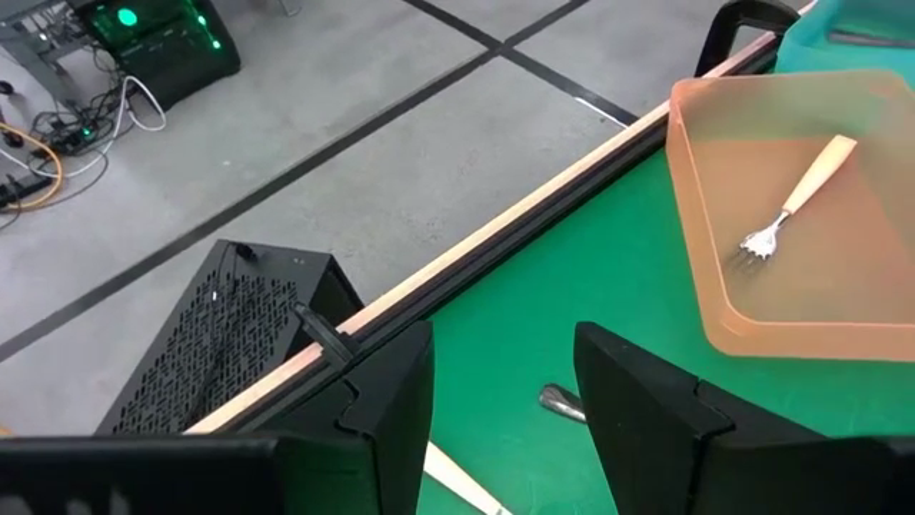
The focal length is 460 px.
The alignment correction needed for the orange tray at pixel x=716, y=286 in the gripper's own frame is 6.5 inches to the right and 2.8 inches down.
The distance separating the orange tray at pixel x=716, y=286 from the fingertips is 10.6 inches.
